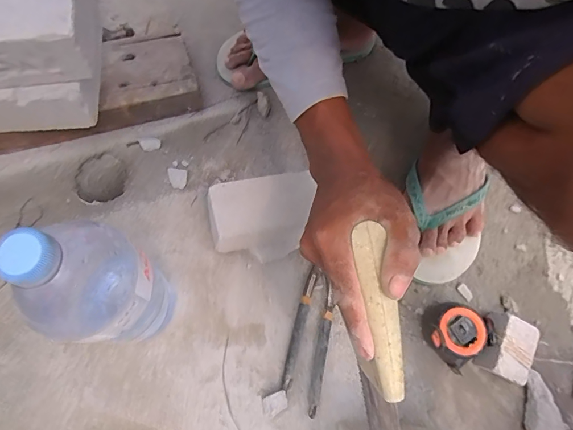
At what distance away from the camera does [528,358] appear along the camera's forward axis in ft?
1.724

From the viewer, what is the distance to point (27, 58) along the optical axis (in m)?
0.388

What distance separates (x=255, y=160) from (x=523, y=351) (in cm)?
43.1

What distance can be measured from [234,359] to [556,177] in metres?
0.398

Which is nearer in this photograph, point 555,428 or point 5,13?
point 5,13

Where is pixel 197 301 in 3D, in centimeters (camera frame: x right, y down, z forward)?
(-12.6, 11.8, 51.7)

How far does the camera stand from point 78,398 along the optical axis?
17.95 inches

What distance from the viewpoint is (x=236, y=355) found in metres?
0.501

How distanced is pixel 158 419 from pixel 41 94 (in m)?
0.422

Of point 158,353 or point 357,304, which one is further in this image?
point 158,353

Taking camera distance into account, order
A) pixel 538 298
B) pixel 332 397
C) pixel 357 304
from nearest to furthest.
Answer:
pixel 357 304 < pixel 332 397 < pixel 538 298

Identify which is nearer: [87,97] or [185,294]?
[87,97]

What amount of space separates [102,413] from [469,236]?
53.8 cm

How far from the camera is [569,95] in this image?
237 mm

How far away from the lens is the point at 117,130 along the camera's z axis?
563 millimetres

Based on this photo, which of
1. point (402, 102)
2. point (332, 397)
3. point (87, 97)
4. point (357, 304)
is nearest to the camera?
point (357, 304)

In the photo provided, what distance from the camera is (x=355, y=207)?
30.2 cm

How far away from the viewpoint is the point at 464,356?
513 mm

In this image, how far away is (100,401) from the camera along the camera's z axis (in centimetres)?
45.8

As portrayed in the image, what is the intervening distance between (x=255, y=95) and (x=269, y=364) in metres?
0.402

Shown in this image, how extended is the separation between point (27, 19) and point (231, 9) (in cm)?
36.7

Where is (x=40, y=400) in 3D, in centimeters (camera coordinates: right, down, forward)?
(-31.0, 23.2, 45.0)

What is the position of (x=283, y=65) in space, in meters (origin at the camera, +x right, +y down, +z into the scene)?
(-0.005, -0.139, 0.358)
